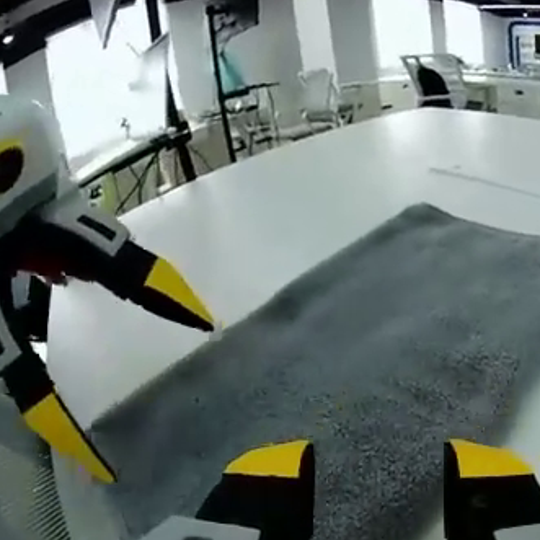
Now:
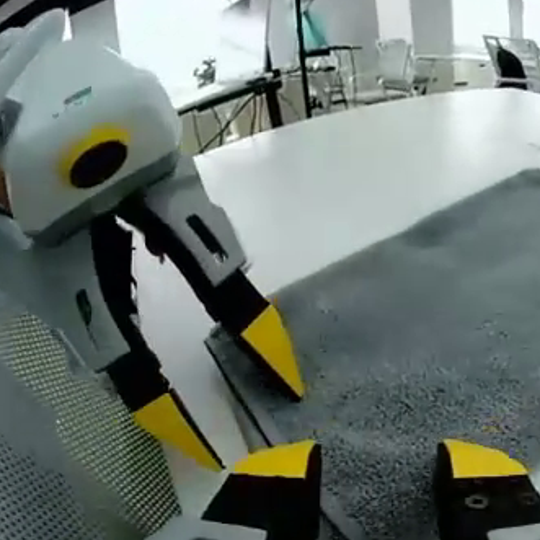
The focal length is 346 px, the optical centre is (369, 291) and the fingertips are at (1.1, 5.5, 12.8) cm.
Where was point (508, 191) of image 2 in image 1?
[390, 234]
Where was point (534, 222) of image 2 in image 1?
[421, 264]
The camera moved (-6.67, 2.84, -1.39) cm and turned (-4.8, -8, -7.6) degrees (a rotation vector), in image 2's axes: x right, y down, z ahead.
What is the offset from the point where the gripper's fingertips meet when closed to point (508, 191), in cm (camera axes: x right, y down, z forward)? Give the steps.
Match in image 1: (390, 234)
Lens distortion: too large to triangulate
Depth: about 29.6 cm
Right of the camera: about 13.0 cm
Down from the camera: about -9.3 cm
Offset = (right, down, depth) - fingertips = (13.0, -9.3, 29.6) - (1.1, 5.5, 12.8) = (11.9, -14.8, 16.8) cm
If I closed now, would that point be between the fingertips? no
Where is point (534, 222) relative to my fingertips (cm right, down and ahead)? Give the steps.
Match in image 1: (421, 264)
Lens distortion: too large to triangulate
Depth: about 25.7 cm
Right of the camera: about 13.5 cm
Down from the camera: about -5.6 cm
Offset = (right, down, depth) - fingertips = (13.5, -5.6, 25.7) - (1.1, 5.5, 12.8) = (12.4, -11.1, 12.9) cm
If I closed now, would that point be between the fingertips? no
